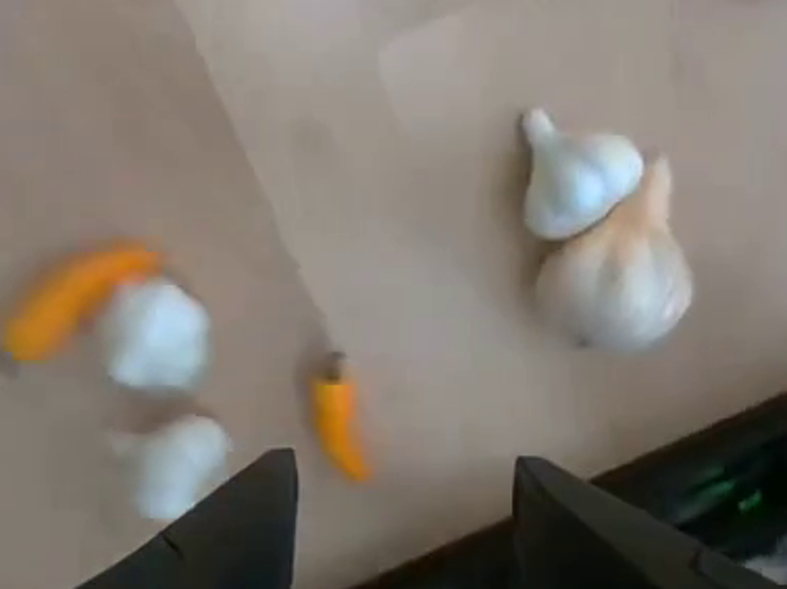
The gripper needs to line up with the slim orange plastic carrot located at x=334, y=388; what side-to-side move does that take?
left by 1.5 cm
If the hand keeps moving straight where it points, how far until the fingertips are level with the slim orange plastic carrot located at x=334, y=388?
roughly 12.3 cm
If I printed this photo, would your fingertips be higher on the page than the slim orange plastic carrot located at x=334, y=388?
no
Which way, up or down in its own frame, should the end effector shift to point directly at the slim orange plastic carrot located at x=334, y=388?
down
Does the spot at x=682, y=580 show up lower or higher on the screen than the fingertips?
lower
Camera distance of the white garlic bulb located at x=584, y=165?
roughly 20.0 cm
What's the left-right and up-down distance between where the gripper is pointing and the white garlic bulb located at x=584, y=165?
right by 5.9 cm and up by 4.1 cm
